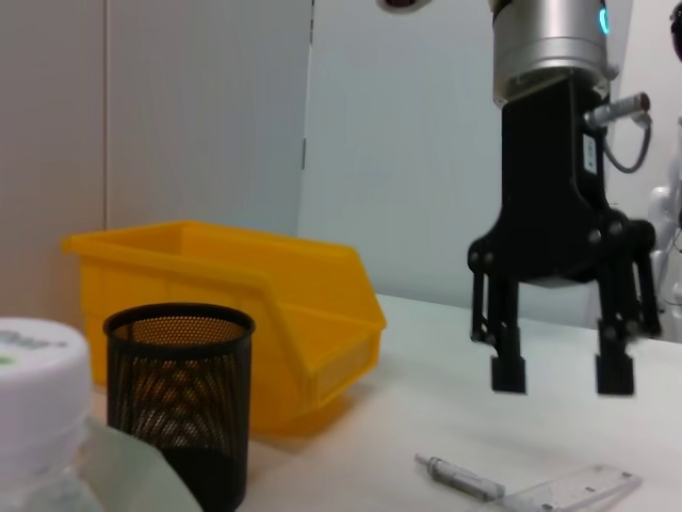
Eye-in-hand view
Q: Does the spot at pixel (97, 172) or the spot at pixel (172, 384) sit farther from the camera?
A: The spot at pixel (97, 172).
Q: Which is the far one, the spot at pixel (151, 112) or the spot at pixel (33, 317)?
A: The spot at pixel (151, 112).
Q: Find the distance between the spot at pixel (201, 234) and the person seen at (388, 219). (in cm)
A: Not visible.
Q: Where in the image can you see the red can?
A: Red can not found.
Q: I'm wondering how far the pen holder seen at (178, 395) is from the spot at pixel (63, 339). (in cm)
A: About 23.6 cm.
